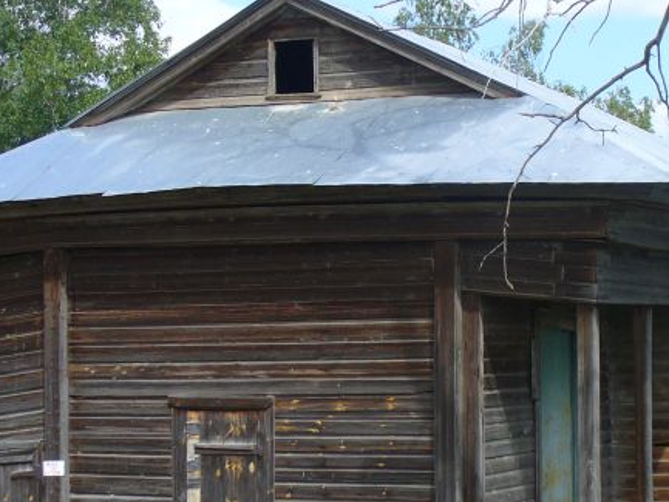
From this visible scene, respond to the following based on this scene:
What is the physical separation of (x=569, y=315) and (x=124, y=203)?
156 inches

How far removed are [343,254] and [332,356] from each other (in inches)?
32.5

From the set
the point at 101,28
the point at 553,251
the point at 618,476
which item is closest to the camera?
the point at 553,251

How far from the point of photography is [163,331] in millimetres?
12678

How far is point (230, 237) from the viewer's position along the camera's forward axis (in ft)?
40.4

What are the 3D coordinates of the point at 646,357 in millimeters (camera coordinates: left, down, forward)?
(-2738, 937, 12880)

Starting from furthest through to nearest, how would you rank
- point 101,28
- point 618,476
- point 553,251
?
point 101,28 > point 618,476 > point 553,251

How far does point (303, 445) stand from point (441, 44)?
4.37 m

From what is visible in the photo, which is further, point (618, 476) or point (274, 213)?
point (618, 476)

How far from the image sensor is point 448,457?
1150 centimetres

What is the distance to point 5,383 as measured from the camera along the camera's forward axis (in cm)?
1364

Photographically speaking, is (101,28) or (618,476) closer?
(618,476)

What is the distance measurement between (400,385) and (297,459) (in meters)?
1.09

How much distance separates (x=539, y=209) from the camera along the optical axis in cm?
1142

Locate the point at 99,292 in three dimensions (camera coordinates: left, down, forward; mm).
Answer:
(2005, 359, 12966)

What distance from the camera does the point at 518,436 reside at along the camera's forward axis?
1224cm

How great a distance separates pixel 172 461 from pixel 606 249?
4.05 meters

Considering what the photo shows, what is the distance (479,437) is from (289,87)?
14.3ft

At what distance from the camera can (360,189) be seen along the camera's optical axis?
1147cm

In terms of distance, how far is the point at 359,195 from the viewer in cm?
1163

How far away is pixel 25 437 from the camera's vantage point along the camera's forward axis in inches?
525

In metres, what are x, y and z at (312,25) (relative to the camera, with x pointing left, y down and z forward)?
(0.19, -2.06, 13.70)
